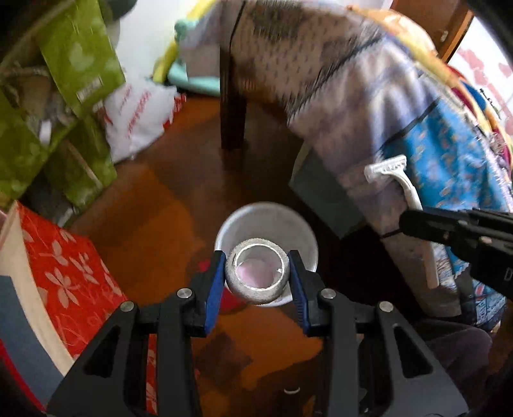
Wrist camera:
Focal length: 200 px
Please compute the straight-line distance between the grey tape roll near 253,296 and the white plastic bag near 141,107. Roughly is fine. Around 65 cm.
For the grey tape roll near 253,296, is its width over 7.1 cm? No.
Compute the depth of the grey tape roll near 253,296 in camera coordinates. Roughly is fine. About 10 cm from the camera.
